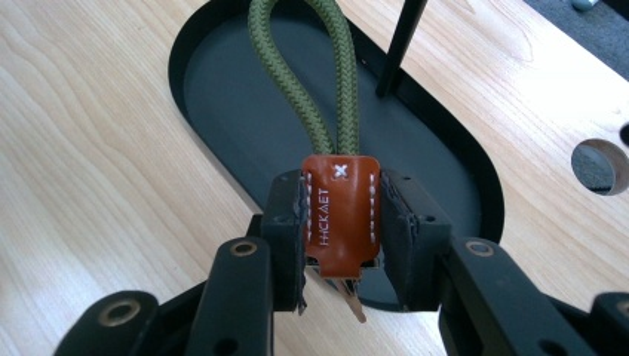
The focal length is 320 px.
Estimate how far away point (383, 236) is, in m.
0.097
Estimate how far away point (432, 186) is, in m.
0.258
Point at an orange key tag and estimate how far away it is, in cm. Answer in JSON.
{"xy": [341, 177], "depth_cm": 9.9}
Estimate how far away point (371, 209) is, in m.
0.100
